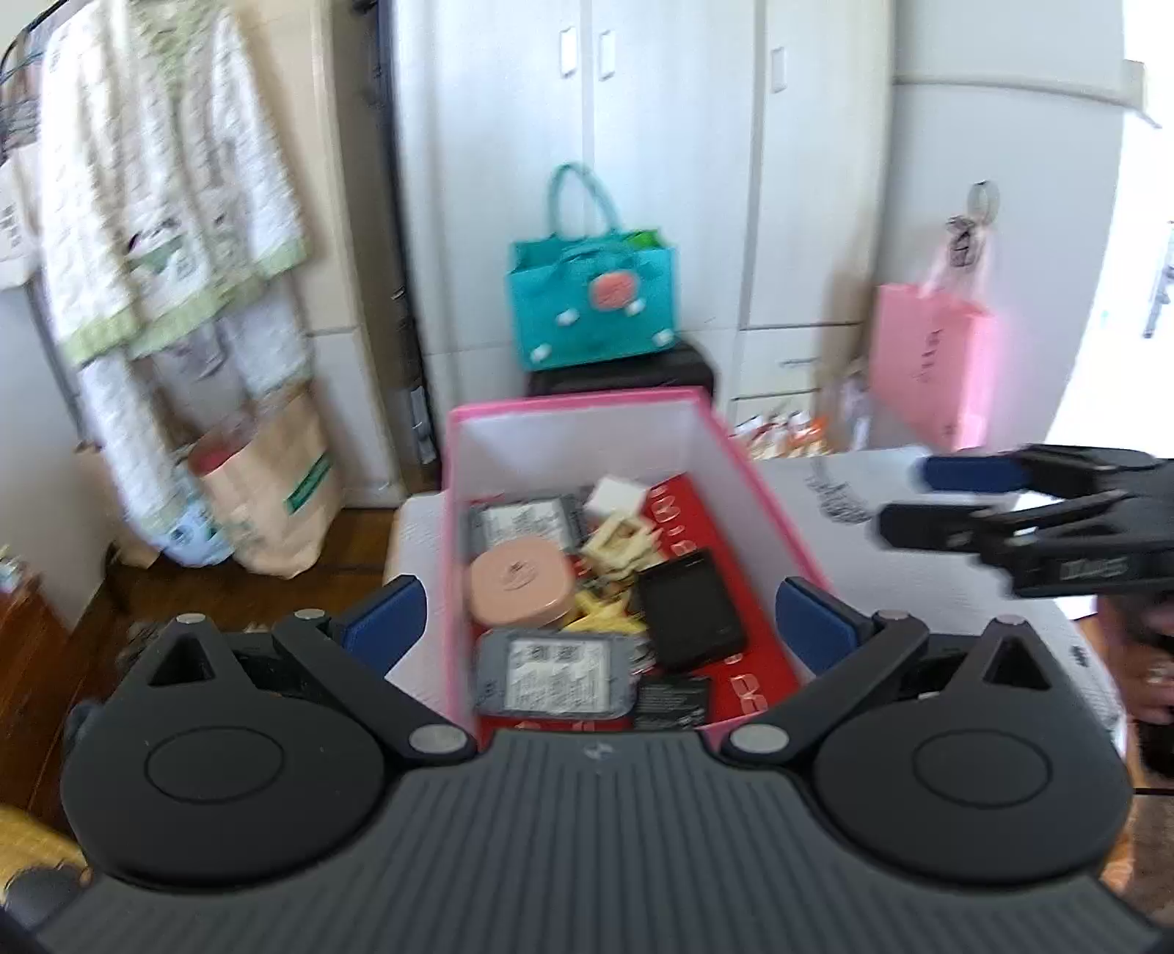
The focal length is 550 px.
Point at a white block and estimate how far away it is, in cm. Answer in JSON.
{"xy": [615, 497], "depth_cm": 46.2}
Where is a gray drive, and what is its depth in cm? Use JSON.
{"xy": [555, 674], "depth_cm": 32.9}
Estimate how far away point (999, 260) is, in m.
0.777
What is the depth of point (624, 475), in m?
0.496
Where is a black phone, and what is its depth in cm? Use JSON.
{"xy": [688, 607], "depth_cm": 36.7}
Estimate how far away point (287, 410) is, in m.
1.062
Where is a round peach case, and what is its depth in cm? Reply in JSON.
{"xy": [519, 584], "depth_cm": 37.5}
